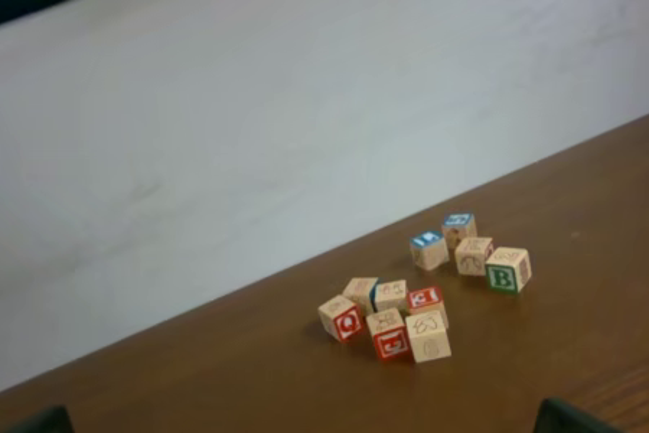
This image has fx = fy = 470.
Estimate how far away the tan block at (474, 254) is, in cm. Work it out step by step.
Actual span ~ 3.9 cm
Endpoints: (474, 237), (474, 274)
Span in the image = 274 - 237 = 37 px
Distance from the camera = focal length * actual span / span in the image = 470 * 3.9 / 37 = 49.5 cm
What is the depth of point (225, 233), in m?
0.614
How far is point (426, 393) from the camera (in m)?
0.370
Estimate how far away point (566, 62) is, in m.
0.646
